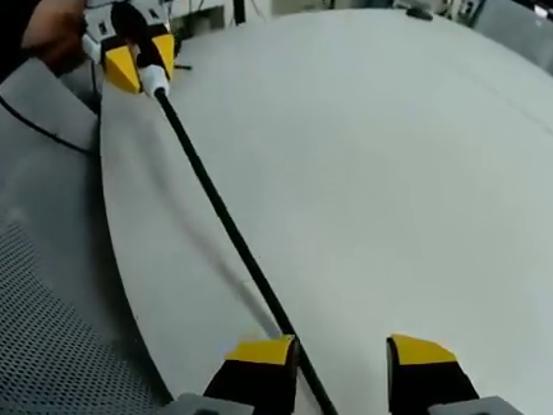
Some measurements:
Operator: What's the depth to the gland at pixel (152, 84)?
Robot: 177 millimeters
Operator: Would the spot at pixel (303, 391) be more than 210 millimeters from the camera in this shot? (yes/no)
Robot: no
Operator: The spot at pixel (494, 321) vs the spot at pixel (289, 372): is the first one nearer the camera? (yes/no)
Robot: no
Operator: The spot at pixel (248, 258) or the spot at pixel (337, 161), which one's closer?
Robot: the spot at pixel (248, 258)
Operator: For the log: distance between the gland at pixel (152, 84) and the spot at pixel (494, 321)?
Robot: 301 millimeters
Operator: Checking: how far is the spot at pixel (263, 289) from my camera right now?
Robot: 155 millimeters
